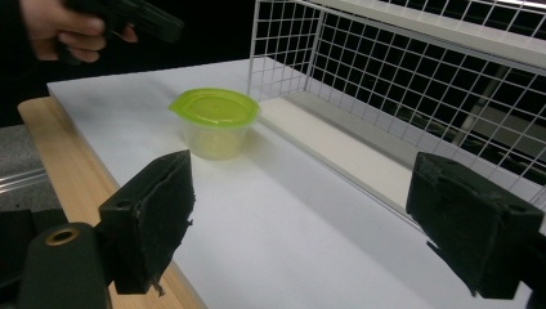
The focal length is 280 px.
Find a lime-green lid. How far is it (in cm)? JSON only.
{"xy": [211, 106], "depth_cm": 35.5}
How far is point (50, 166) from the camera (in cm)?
32.6
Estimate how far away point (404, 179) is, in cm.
37.1
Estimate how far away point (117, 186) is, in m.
0.305
